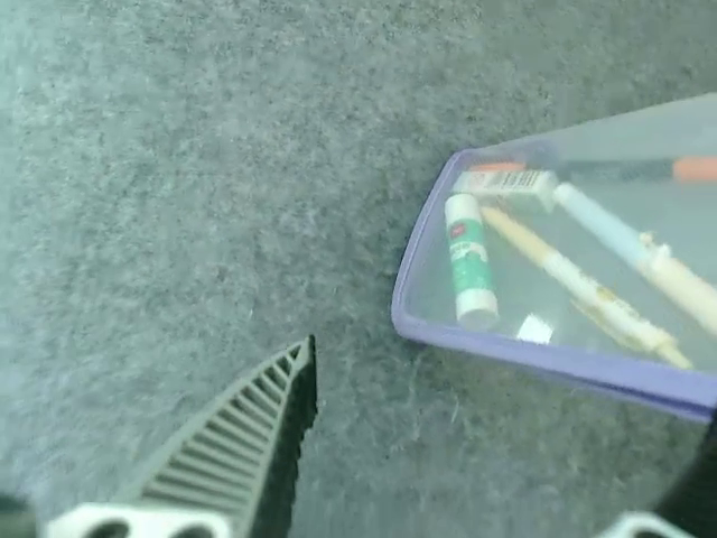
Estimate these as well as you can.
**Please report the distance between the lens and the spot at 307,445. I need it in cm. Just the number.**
27.3

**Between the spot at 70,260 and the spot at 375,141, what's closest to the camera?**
spot at 70,260

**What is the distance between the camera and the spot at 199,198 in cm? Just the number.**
27.7

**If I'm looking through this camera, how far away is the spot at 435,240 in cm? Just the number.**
28.6

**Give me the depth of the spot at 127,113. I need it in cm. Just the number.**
27.3

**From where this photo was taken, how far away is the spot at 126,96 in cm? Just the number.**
27.4

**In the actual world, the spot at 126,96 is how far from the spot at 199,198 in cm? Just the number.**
6.7

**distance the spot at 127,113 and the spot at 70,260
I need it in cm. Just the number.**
8.4

